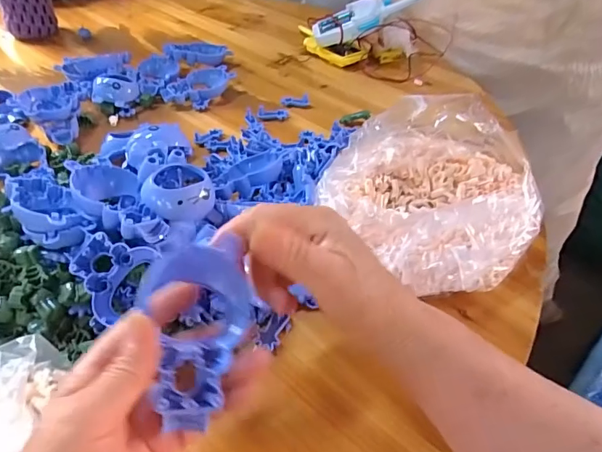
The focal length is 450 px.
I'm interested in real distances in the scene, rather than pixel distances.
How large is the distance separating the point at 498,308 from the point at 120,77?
55.1 centimetres

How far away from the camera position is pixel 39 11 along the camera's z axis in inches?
31.06

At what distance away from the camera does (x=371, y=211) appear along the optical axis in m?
0.39

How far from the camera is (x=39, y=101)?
564 mm

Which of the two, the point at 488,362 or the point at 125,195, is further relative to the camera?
the point at 125,195

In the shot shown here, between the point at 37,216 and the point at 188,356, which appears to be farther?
the point at 37,216

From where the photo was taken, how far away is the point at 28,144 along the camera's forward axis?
1.683 ft

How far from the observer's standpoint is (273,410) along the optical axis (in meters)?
0.31

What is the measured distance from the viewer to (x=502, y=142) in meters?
0.46

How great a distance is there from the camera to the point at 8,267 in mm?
341

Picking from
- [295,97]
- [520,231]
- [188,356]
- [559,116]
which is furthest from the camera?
[559,116]

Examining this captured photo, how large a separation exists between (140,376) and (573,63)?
76.3 centimetres

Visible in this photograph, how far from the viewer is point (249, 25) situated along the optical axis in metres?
0.86

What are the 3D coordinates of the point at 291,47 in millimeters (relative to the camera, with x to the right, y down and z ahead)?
(-17, -306, 769)

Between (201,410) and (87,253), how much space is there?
17.1 centimetres

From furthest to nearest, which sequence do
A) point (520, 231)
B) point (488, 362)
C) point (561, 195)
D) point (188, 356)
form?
point (561, 195) → point (520, 231) → point (488, 362) → point (188, 356)

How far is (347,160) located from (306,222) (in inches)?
6.99

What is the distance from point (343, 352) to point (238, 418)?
3.64 inches

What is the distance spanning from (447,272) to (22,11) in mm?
842

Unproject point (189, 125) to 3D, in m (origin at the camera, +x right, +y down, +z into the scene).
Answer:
(-0.143, -0.129, 0.569)

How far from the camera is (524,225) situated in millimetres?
387

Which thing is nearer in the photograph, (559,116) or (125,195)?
(125,195)

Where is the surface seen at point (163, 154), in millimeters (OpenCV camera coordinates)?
(-121, -63, 388)
